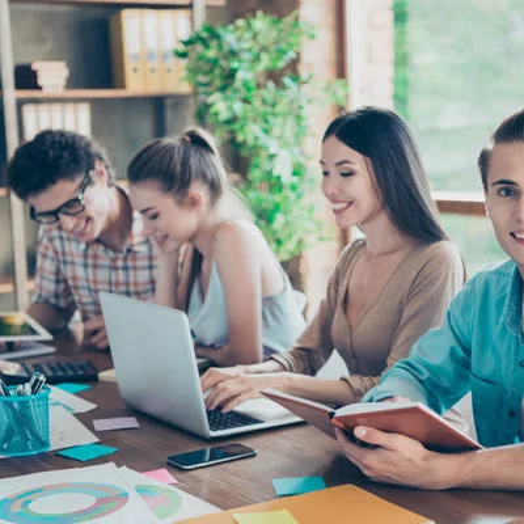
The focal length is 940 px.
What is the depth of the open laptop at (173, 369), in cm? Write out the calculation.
Edge pixels: (102, 292), (252, 432)
True size across the line of sight ≈ 39.7 cm
Size in the image = √((252 - 102)² + (432 - 292)²) = 205 px
Distance = focal length × true size / size in the image = 940 × 39.7 / 205 = 182.0 cm
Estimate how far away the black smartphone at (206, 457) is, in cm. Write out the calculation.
Edge pixels: (168, 464), (252, 448)
True size across the line of sight ≈ 14.5 cm
Size in the image = √((252 - 168)² + (464 - 448)²) = 86 px
Distance = focal length × true size / size in the image = 940 × 14.5 / 86 = 158.5 cm
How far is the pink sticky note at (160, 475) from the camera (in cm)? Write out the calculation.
Edge pixels: (143, 471), (177, 483)
True size across the line of sight ≈ 5.8 cm
Size in the image = √((177 - 143)² + (483 - 471)²) = 36 px
Distance = focal length × true size / size in the image = 940 × 5.8 / 36 = 151.4 cm
